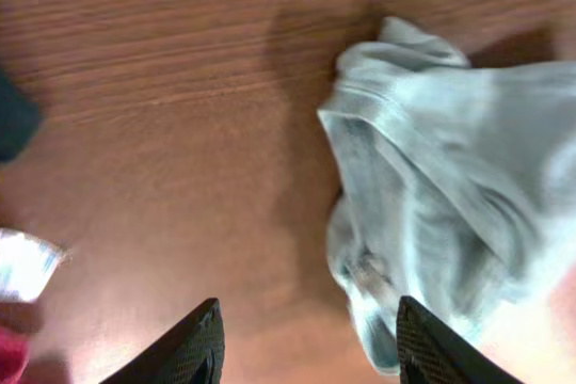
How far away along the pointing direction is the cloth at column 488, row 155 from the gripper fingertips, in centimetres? 13.3 centimetres
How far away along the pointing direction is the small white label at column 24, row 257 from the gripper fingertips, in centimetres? 9.1 centimetres
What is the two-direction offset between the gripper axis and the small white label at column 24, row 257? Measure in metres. left 0.166 metres, down 0.049 metres
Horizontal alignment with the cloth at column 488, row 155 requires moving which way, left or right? right
